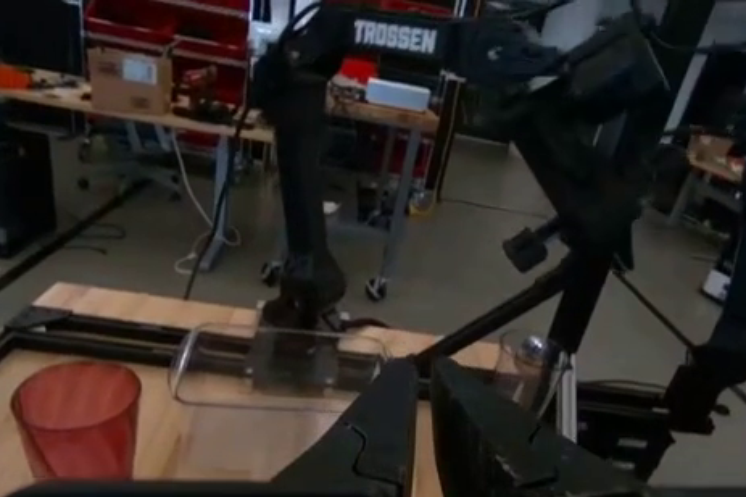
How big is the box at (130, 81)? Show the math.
Physical size ≈ 36.4 cm
Opposite edges: (91, 81), (171, 81)
Size in pixels = 171 - 91 = 80 px
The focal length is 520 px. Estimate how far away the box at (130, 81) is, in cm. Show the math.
Depth = focal length * physical size / size in pixels = 520 * 36.4 / 80 = 236.6 cm
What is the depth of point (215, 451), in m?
0.588
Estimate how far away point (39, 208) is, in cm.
284.5
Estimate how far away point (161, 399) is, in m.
0.651
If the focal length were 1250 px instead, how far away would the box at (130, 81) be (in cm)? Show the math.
Depth = focal length * physical size / size in pixels = 1250 * 36.4 / 80 = 568.8 cm
